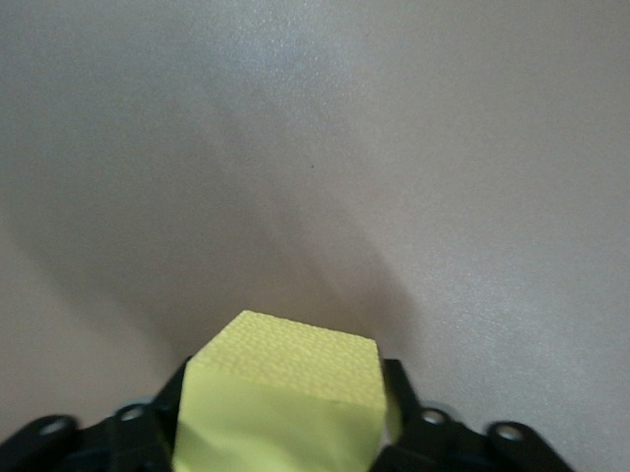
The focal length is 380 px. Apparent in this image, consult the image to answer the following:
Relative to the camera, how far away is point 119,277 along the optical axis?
0.174 metres

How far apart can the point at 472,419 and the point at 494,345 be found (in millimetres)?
34

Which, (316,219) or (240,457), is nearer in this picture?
(240,457)

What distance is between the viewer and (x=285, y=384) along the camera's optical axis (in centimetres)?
11.1

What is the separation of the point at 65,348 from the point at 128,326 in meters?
0.035

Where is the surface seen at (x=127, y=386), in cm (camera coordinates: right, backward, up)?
(-9.0, -17.9, -7.0)

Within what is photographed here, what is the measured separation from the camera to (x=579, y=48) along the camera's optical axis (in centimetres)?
14.6

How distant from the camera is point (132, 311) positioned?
17.5 centimetres

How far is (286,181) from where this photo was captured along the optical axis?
0.162m

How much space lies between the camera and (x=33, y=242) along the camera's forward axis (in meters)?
0.177

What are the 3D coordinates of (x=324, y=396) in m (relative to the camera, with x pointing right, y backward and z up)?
(0.002, -0.109, -0.045)

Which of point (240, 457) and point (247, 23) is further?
point (247, 23)

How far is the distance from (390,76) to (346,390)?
0.395 feet

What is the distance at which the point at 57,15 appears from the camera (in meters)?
0.166

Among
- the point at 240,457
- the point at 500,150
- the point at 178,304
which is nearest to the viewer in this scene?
the point at 240,457

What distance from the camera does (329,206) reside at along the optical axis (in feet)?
0.530

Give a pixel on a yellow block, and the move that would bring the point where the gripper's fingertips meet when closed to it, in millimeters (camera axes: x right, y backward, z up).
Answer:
(282, 392), offset (0, 56, 19)

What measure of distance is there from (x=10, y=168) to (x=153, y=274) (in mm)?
83
